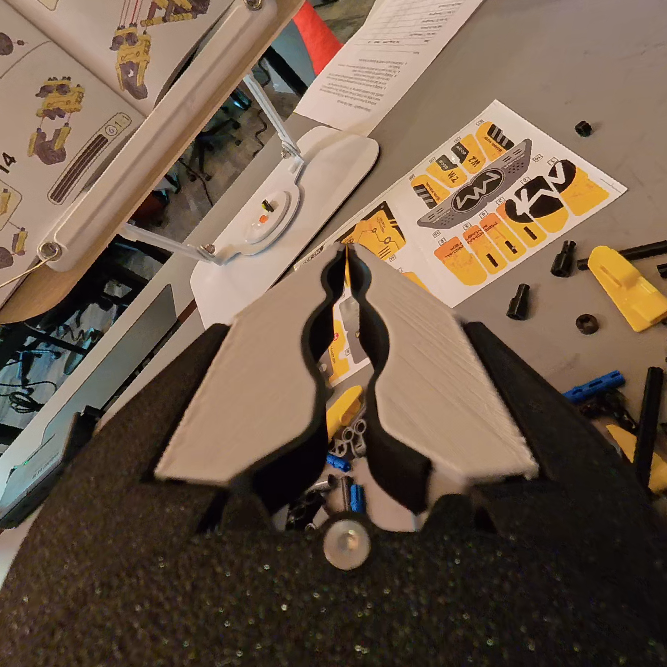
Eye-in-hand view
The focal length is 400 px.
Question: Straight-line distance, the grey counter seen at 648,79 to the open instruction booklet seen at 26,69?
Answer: Approximately 330 mm.

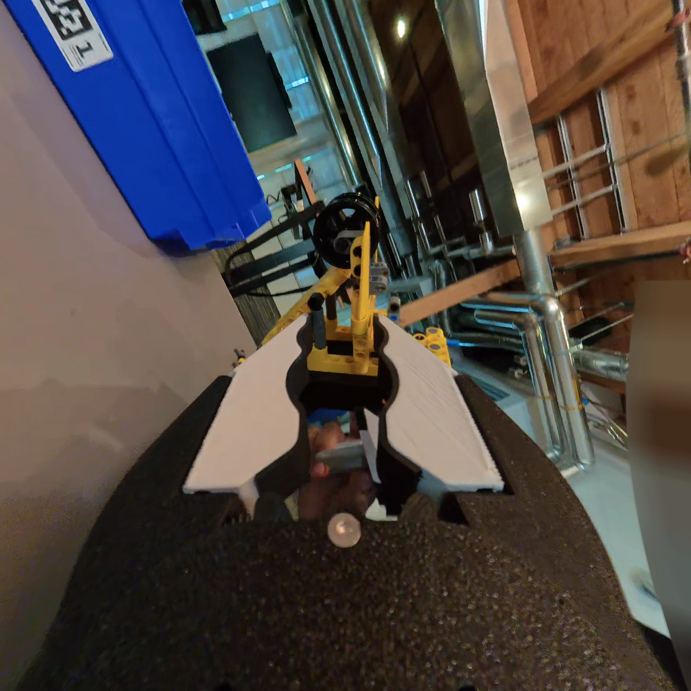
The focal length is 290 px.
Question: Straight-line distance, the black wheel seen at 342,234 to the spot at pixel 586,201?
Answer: Approximately 3434 mm.

